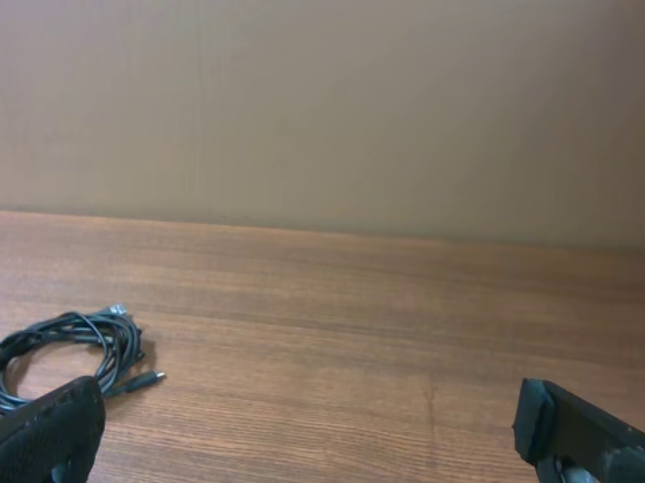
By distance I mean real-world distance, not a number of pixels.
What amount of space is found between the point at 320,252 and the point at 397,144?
0.590 ft

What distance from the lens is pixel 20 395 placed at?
0.336 m

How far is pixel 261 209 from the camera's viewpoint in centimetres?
64.9

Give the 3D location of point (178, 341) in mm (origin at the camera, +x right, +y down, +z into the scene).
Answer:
(-134, 93, 403)

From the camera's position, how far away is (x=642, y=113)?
0.545 meters

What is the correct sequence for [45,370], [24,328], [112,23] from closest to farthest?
1. [45,370]
2. [24,328]
3. [112,23]

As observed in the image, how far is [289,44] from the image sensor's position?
0.546 meters

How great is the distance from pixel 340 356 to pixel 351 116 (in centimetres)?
32.8

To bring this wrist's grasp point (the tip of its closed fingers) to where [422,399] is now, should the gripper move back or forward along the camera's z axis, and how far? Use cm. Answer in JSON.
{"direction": "forward", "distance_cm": 25.3}

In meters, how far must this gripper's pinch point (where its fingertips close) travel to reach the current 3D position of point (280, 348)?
0.312

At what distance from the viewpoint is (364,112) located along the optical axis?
0.575 meters

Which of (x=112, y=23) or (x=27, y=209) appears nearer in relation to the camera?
(x=112, y=23)

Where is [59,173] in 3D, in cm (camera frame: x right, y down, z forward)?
(-39.9, -10.3, 65.3)

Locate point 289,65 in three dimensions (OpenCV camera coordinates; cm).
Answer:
(-4.2, -22.7, 55.7)

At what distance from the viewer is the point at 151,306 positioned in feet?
1.482

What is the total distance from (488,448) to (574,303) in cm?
25.2

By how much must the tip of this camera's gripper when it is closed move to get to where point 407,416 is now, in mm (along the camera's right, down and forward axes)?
(66, 99, 237)

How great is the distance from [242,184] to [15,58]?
1.149ft

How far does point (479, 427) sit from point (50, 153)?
26.28 inches

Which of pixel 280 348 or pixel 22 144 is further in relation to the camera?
pixel 22 144

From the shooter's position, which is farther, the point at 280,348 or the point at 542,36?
the point at 542,36

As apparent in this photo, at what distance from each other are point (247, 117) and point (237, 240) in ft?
0.555

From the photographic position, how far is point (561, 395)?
8.4 cm

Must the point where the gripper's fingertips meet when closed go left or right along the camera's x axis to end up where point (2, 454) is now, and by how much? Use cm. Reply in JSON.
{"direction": "left", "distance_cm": 4.6}

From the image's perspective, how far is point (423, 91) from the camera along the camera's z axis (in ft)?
1.828

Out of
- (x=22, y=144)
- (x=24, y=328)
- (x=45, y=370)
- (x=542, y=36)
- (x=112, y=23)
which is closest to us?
(x=45, y=370)

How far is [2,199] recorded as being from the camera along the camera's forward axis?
0.681 metres
